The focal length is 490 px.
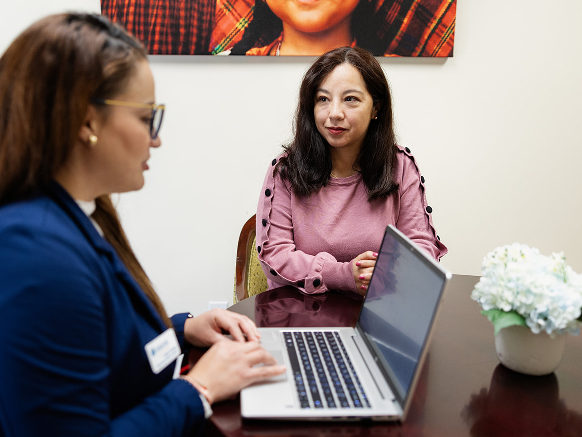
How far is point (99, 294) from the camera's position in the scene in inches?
28.7

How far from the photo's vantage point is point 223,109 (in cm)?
256

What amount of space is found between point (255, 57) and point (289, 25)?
0.74 ft

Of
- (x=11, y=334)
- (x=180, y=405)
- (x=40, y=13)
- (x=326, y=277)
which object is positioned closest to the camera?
(x=11, y=334)

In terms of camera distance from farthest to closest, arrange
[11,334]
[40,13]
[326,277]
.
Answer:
[40,13], [326,277], [11,334]

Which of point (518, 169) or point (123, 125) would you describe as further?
point (518, 169)

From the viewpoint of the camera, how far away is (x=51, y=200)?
76cm

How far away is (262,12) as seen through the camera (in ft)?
7.98

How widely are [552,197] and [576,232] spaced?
0.84 ft

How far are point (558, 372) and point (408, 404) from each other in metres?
0.41

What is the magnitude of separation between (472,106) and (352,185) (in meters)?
1.21

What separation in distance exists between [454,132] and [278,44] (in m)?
1.05

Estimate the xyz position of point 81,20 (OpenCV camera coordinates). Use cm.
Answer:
(-34, -32, 77)

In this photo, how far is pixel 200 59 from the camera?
2479 millimetres

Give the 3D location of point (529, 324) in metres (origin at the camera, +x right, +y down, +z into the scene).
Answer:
(0.45, 0.20, 0.94)

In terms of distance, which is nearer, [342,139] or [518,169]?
[342,139]

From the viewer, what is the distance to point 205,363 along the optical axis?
2.90 ft

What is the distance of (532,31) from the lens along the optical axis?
104 inches

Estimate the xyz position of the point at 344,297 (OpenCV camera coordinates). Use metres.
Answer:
(0.17, 0.25, 1.53)

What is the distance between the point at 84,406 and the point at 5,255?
233 mm

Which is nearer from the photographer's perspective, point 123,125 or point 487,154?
point 123,125

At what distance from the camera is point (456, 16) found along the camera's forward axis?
2557 millimetres

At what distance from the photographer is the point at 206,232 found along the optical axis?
8.72ft
